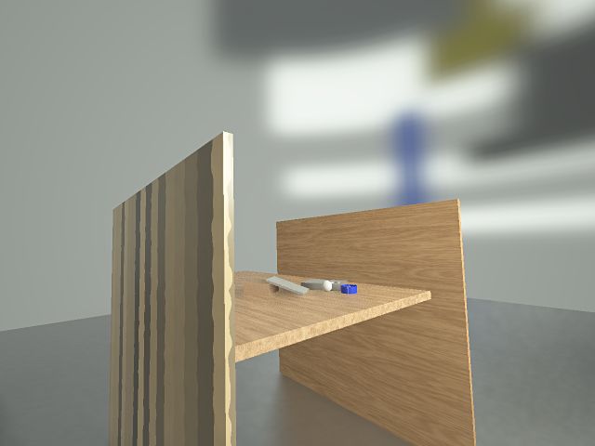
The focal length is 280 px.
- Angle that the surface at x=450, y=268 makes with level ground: 90 deg
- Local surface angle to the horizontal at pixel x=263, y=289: 90 deg
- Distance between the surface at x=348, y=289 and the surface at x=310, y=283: 18 cm
